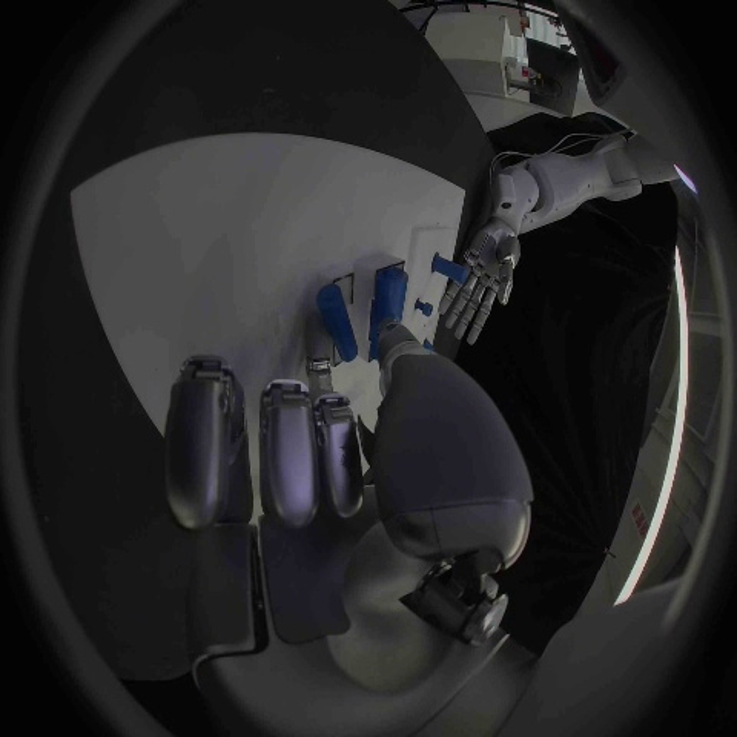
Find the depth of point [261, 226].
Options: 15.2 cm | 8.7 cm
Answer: 8.7 cm
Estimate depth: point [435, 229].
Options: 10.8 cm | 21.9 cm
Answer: 21.9 cm
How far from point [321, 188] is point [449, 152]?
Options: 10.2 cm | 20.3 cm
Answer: 20.3 cm
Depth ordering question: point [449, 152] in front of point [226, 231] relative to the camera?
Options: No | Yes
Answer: No
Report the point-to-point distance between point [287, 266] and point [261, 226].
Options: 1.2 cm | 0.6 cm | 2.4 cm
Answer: 2.4 cm
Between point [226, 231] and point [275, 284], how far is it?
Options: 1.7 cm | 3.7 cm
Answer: 3.7 cm
